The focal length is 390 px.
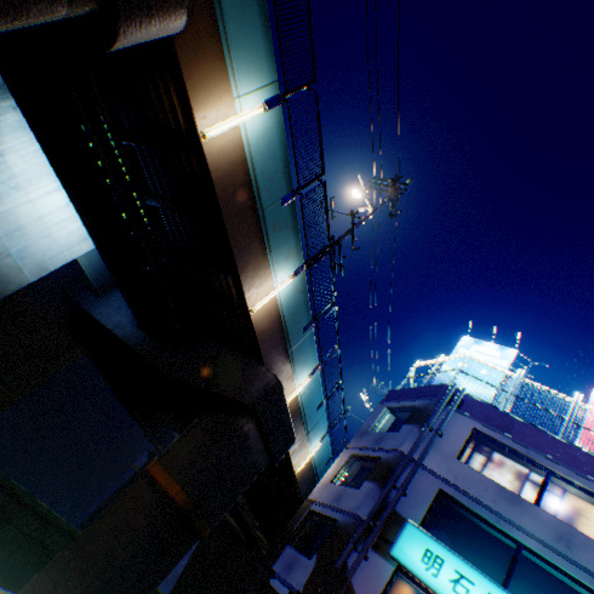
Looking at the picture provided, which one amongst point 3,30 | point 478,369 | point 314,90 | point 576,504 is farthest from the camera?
point 478,369

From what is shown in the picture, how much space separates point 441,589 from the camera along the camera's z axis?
1199 centimetres

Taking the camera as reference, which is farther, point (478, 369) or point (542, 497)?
point (478, 369)

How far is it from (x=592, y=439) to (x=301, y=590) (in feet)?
43.9

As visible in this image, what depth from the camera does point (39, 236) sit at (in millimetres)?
14275

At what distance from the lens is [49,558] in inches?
887

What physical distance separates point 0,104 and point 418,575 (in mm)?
19941

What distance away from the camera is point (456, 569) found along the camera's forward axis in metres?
12.3

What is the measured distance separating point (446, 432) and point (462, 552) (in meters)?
4.06

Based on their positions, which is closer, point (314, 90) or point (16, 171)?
point (314, 90)

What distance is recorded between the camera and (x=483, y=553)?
13201 mm

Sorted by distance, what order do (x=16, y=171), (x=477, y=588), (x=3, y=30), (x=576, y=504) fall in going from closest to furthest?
1. (x=3, y=30)
2. (x=477, y=588)
3. (x=16, y=171)
4. (x=576, y=504)

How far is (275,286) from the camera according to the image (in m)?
11.9

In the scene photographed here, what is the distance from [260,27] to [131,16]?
3502mm

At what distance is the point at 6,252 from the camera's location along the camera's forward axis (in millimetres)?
13629

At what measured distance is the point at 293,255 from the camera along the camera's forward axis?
12017 mm

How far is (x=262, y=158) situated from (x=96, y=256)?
1032 cm

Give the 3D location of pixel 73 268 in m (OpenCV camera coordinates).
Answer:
(-10.22, -1.31, 17.35)

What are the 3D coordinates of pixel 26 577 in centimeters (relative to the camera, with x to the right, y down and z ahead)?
(-1551, 1602, 2179)

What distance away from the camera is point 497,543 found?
13.4m

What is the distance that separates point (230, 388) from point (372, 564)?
7.36 metres

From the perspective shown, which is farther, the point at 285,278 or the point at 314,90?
the point at 285,278

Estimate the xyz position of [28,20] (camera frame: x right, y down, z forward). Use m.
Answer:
(-3.47, -3.58, 4.87)
